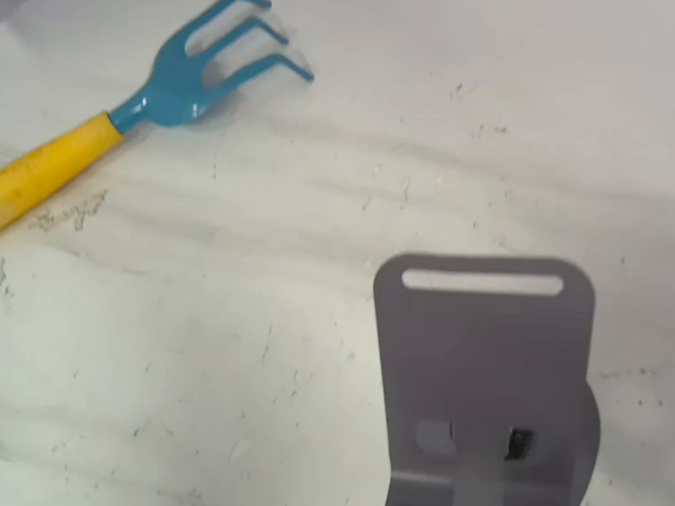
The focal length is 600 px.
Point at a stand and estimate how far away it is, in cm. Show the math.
Pixel: (480, 373)
Edge pixels: (383, 405), (594, 397)
Span in pixels = sqrt((594 - 383)^2 + (405 - 397)^2) = 211 px
True span: about 6.2 cm
Depth = focal length * true span / span in pixels = 600 * 6.2 / 211 = 17.6 cm
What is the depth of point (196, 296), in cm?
29.8
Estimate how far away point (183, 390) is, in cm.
28.1
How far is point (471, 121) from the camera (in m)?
0.308
